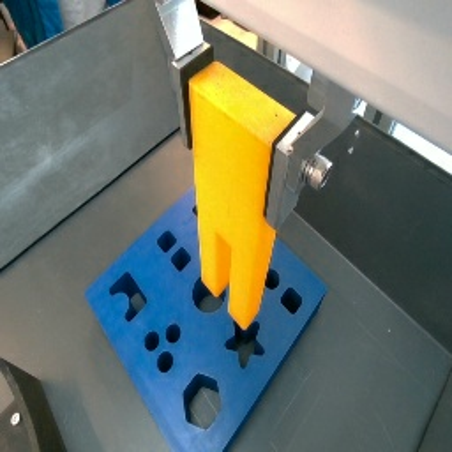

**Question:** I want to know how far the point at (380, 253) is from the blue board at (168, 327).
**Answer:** 297 mm

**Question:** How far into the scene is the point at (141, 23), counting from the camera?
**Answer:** 549 mm

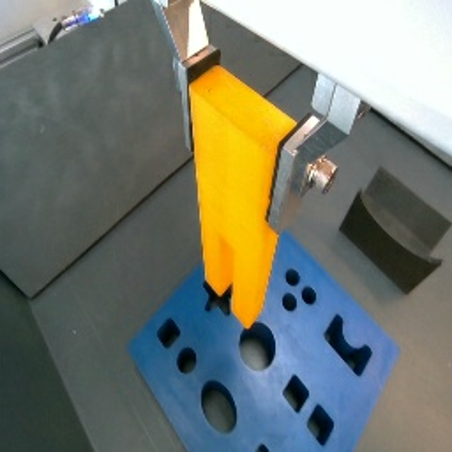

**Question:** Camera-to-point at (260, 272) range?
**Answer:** 179 mm

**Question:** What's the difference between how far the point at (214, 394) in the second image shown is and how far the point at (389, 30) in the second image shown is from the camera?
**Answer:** 278 mm

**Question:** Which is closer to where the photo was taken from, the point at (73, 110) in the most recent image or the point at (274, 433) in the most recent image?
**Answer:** the point at (274, 433) in the most recent image

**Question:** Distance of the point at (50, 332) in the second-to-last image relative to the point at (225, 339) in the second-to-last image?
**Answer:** 257 mm

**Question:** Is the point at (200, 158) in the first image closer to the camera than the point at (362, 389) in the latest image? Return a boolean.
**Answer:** true

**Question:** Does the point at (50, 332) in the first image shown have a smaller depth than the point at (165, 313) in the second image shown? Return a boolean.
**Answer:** false

